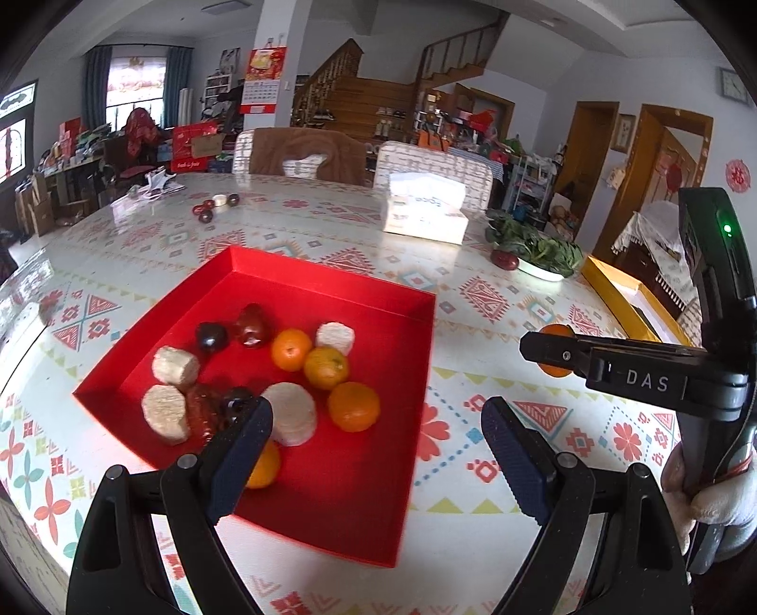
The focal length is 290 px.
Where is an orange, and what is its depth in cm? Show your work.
Location: (353, 402)
Edges: (328, 407), (379, 407)
Size in pixels = 379 - 328 = 51 px
Actual size ~ 3.3 cm
Depth = focal length * actual size / size in pixels = 290 * 3.3 / 51 = 18.8 cm
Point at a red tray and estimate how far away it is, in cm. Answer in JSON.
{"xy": [340, 494], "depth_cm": 15.4}
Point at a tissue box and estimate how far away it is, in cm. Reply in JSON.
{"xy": [411, 218], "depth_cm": 45.4}
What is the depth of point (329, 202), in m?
0.564
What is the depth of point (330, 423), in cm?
19.3
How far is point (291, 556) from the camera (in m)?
0.118
